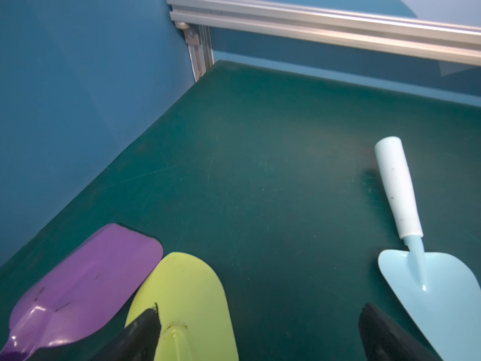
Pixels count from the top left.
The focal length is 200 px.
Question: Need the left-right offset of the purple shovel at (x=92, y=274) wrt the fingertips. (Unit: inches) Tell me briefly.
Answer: 5.0 in to the left, more or less.

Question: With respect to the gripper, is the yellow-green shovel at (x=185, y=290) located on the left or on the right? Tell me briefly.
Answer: left

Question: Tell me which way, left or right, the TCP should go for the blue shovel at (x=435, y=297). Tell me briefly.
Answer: That's right.

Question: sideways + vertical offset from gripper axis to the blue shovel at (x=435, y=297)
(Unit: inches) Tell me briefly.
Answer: You'd move 5.3 in to the right and 1.6 in down.

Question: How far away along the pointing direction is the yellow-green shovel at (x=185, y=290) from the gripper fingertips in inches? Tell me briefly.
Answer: The yellow-green shovel at (x=185, y=290) is 1.8 in ahead.

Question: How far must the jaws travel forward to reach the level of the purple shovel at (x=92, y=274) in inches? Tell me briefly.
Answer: Something like 2.2 in.

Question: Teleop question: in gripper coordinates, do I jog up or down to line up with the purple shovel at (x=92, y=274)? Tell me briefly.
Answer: The gripper should go down.

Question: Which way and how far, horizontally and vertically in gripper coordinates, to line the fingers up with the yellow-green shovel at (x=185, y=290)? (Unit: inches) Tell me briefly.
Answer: Go 2.1 in to the left and 1.5 in down.

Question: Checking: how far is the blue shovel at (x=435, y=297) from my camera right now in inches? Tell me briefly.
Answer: Roughly 5.9 in from the viewpoint.

